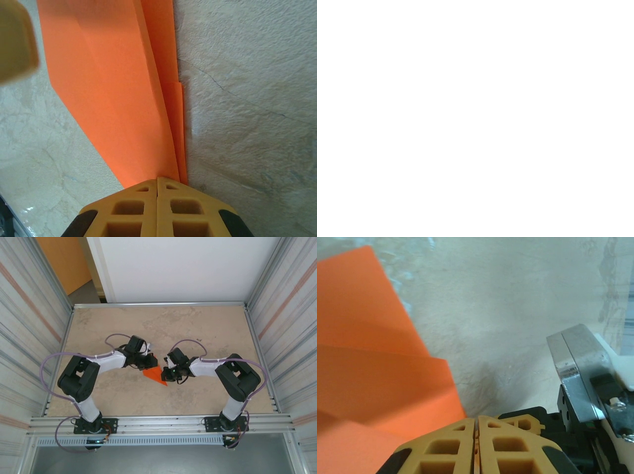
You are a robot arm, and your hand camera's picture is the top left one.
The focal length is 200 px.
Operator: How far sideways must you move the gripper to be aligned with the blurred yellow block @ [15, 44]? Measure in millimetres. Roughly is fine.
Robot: Left: 30 millimetres.
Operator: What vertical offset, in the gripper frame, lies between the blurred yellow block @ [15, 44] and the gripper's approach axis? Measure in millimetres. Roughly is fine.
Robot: Up: 68 millimetres.
